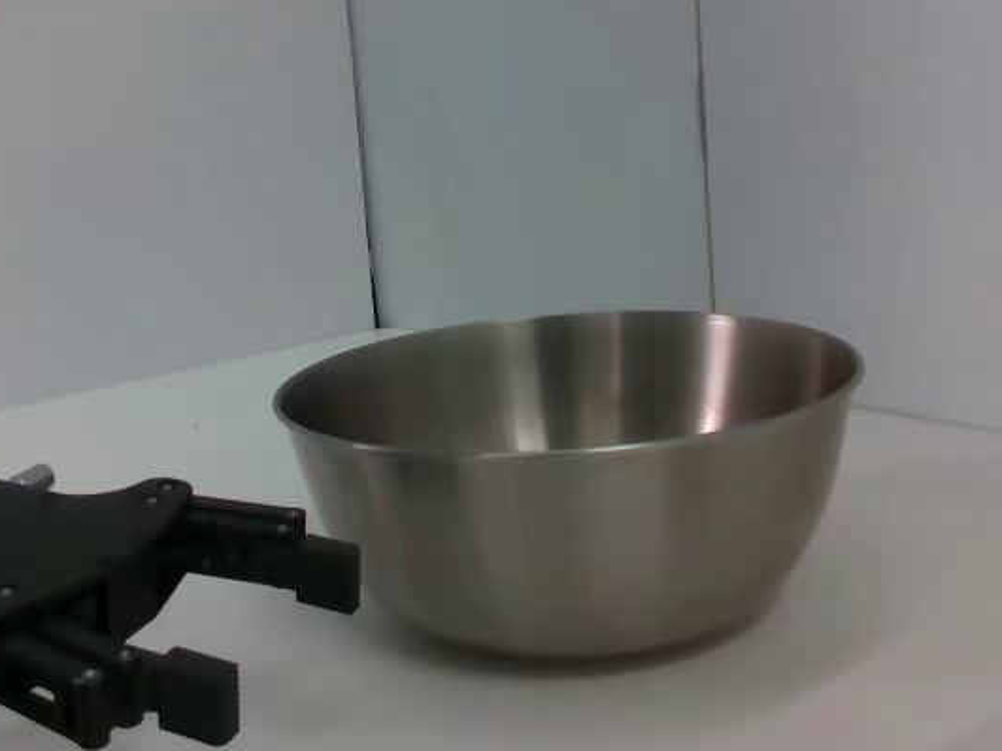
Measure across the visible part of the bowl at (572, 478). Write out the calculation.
Actual size ≈ 18.1 cm
Edge pixels: (316, 503), (836, 469)
Size in the image = √((836 − 316)² + (503 − 469)²) = 521 px
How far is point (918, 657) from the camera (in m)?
0.39
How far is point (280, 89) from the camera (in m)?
0.99
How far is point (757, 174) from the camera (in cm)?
69.8
